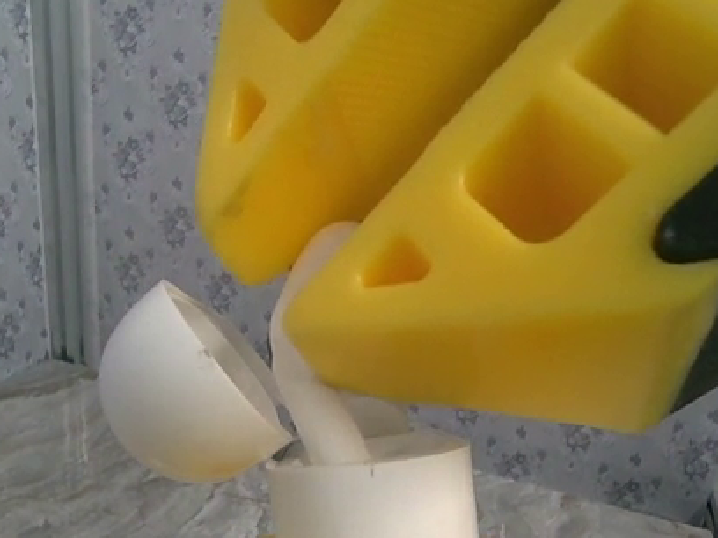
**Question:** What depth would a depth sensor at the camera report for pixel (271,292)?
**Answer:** 29.3 in

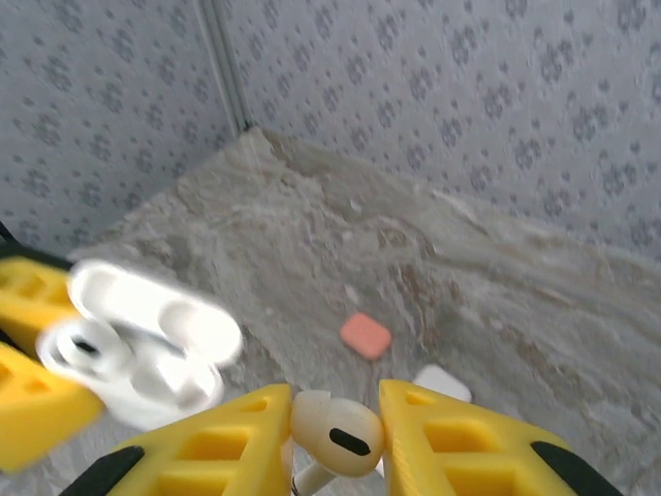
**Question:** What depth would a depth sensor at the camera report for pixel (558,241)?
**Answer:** 22.7 in

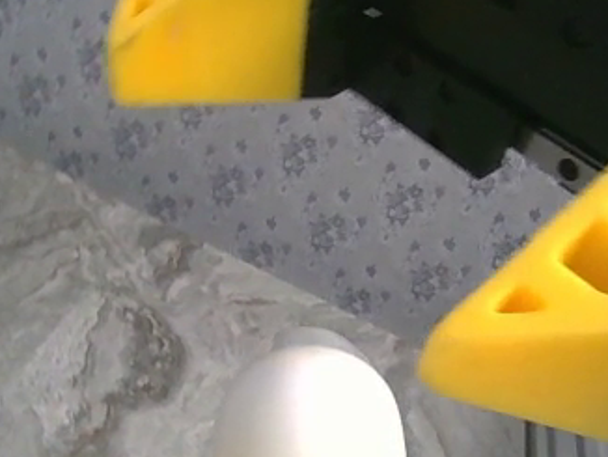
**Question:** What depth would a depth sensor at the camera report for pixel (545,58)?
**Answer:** 6.5 in

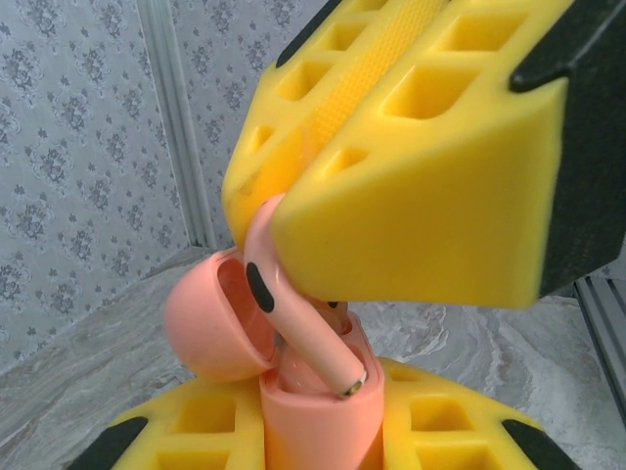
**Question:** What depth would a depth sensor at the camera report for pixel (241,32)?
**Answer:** 25.7 in

